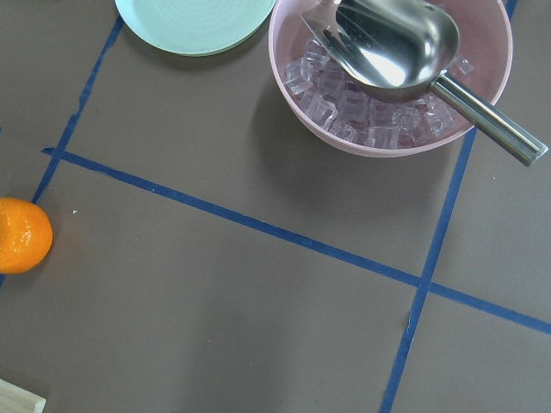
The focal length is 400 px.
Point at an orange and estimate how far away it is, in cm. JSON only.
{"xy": [26, 227], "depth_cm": 37.0}
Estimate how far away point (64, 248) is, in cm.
41.0
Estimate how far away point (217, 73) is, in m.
0.435
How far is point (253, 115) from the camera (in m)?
0.425
